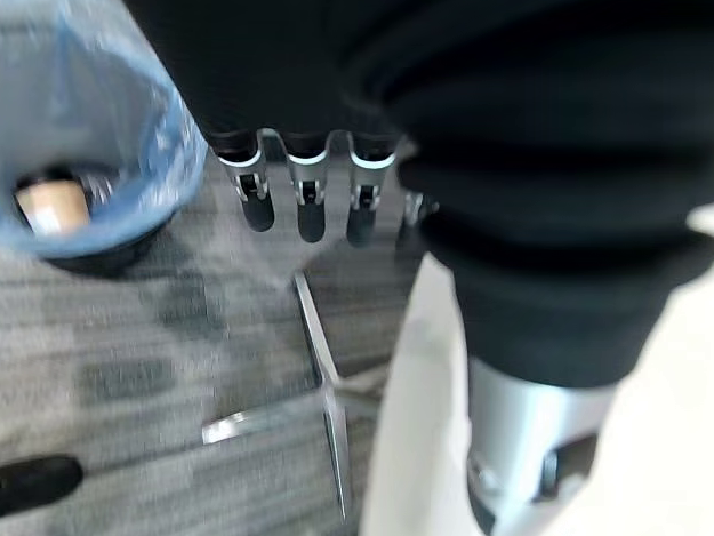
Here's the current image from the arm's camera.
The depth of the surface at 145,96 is 36.7 cm.
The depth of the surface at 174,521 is 51.2 cm.
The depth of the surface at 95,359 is 50.3 cm.
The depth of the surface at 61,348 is 48.8 cm.
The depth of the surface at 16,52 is 32.2 cm.
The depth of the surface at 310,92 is 8.2 cm.
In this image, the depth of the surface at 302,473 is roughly 60.6 cm.
